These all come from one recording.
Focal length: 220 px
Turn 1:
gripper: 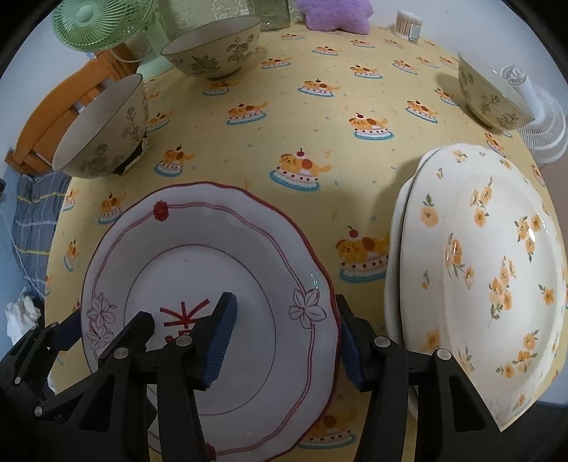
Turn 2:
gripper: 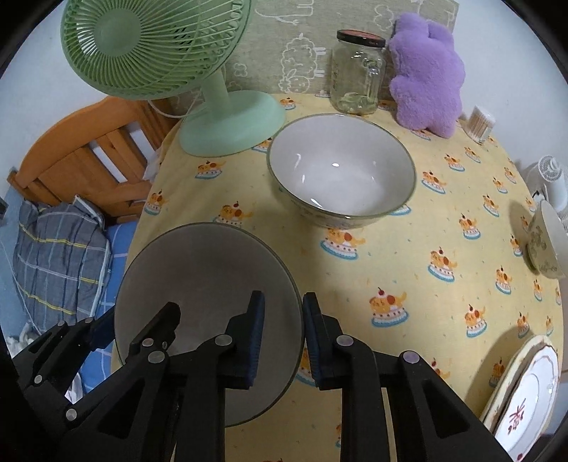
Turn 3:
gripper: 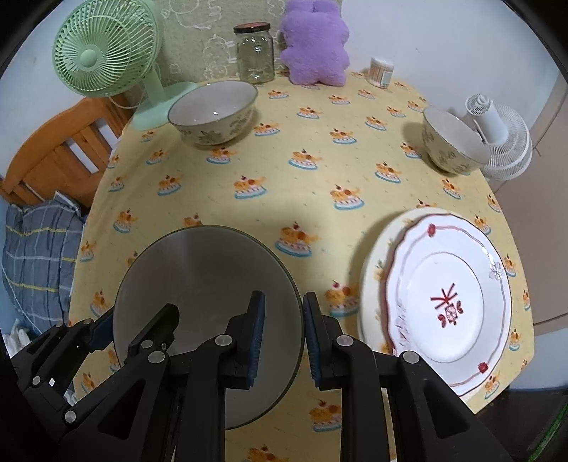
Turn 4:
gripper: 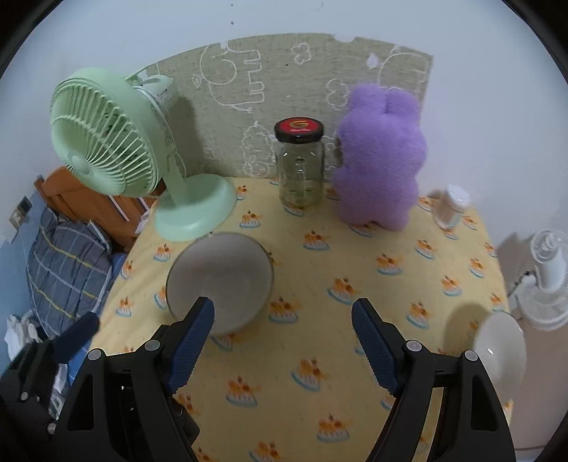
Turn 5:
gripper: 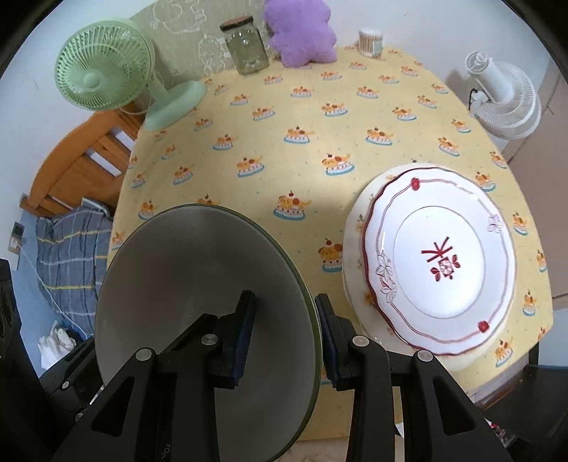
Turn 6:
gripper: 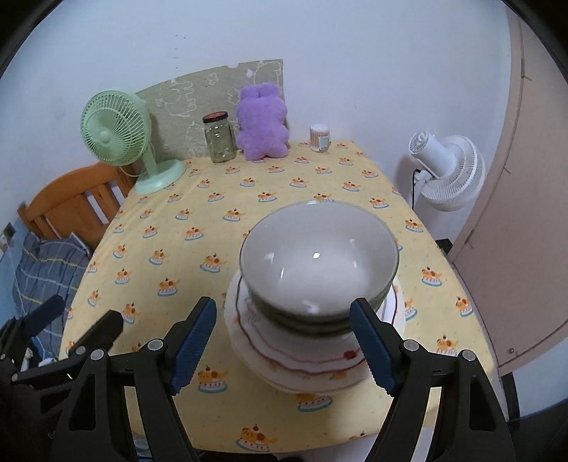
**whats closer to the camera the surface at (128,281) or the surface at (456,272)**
The surface at (128,281).

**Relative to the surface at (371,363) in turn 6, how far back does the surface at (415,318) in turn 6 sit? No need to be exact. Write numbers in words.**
Seventeen centimetres.

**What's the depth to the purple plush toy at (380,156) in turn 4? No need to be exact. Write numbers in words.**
Twenty-six centimetres.

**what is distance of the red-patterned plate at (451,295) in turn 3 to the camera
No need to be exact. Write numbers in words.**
Seventeen centimetres.

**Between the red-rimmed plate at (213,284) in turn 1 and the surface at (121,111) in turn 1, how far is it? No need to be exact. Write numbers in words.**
Sixteen centimetres.

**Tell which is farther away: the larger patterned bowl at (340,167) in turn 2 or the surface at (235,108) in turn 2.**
The surface at (235,108) in turn 2.

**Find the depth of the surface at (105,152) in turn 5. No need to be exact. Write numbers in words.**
Fifty-two centimetres.

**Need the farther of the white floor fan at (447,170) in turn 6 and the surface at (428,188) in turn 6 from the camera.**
The surface at (428,188) in turn 6.

